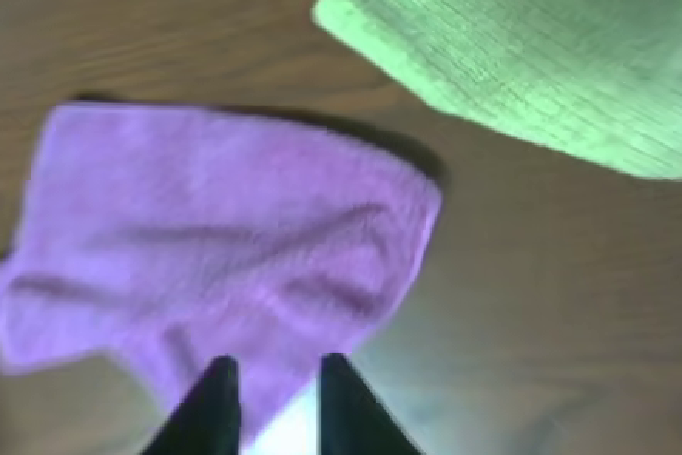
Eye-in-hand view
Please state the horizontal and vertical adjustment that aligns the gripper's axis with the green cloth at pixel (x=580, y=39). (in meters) It's 0.152 meters right and 0.046 meters up in the gripper's frame.
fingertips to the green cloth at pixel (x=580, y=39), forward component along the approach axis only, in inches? 7.5 inches.
